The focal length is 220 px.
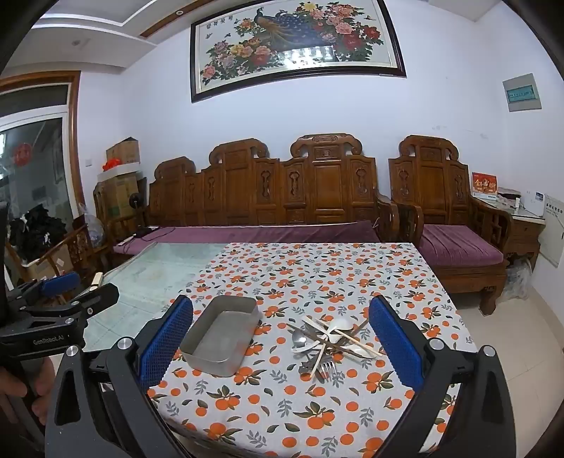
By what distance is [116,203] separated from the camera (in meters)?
1.644

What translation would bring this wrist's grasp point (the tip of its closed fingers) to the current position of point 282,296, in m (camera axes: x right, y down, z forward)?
(0.003, 0.129, 0.476)

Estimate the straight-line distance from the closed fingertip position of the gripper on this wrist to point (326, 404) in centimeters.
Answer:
30.0

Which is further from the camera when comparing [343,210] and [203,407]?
[343,210]

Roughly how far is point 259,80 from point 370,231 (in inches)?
55.82

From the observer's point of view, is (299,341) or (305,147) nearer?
(299,341)

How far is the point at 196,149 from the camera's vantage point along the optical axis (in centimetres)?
173.5

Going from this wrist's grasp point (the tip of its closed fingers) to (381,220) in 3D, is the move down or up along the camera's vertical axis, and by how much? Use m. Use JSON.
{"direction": "up", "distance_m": 0.138}

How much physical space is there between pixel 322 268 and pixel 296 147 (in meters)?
1.095

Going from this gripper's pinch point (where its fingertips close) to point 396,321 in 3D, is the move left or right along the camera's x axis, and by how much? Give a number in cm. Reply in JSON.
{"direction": "right", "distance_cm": 5.1}

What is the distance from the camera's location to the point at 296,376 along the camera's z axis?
35.1 centimetres

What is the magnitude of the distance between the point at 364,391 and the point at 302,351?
0.158 m

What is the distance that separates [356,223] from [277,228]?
54.6 cm

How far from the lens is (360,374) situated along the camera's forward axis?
33.0 centimetres

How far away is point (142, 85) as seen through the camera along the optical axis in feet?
5.277

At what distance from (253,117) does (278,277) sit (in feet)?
4.523

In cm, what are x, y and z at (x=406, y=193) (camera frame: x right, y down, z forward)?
(89.8, -31.5, 134.7)

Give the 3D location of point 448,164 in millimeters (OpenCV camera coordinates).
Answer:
(1257, -550, 1193)

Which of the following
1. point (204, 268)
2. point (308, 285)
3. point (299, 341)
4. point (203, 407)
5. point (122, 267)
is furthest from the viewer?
point (122, 267)

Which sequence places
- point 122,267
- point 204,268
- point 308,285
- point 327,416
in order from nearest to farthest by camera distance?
point 327,416 < point 308,285 < point 204,268 < point 122,267

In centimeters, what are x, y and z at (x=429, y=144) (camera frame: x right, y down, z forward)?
(109.0, -68.5, 121.2)

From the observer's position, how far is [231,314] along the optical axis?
541mm

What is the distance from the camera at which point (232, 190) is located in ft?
5.540

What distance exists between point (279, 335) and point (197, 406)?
0.802 ft

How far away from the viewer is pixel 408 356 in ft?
0.212

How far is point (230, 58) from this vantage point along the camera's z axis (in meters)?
1.350

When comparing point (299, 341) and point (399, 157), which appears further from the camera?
point (399, 157)
